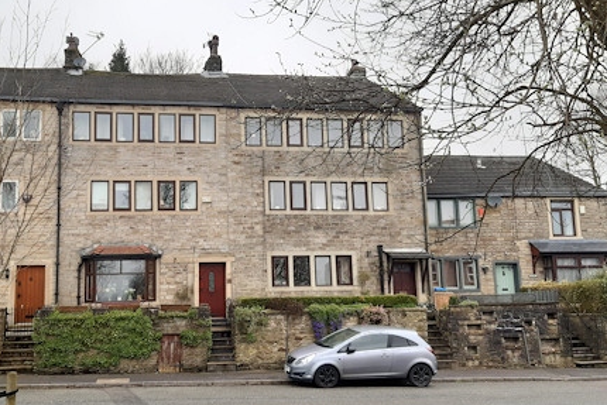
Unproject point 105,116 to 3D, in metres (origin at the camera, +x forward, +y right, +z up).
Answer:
(23.76, -7.91, 3.44)

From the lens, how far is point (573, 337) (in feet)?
73.3

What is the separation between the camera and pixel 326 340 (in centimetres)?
1702

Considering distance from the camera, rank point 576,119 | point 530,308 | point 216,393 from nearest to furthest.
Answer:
1. point 576,119
2. point 216,393
3. point 530,308

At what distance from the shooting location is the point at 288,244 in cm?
2467

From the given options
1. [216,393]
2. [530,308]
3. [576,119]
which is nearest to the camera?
[576,119]

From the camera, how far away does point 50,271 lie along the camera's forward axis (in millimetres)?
22130

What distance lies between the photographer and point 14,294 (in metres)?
21.9

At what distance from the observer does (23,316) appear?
22.0m

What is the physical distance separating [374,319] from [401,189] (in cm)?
799

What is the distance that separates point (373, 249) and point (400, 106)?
19.2 metres

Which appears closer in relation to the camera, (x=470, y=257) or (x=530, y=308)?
(x=530, y=308)

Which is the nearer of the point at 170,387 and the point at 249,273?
the point at 170,387

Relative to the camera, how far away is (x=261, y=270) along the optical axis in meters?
24.2

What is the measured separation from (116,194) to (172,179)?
2.28 m

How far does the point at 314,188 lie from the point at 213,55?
28.0 feet

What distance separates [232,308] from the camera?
2121 centimetres

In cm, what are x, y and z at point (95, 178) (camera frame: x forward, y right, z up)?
(2326, -815, 94)

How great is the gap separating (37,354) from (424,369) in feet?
36.6

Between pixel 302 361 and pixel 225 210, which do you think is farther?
pixel 225 210

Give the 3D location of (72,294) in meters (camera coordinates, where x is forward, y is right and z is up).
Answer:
(22.24, -8.70, -3.46)

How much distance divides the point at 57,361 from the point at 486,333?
45.5 ft

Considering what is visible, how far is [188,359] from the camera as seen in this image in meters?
18.5
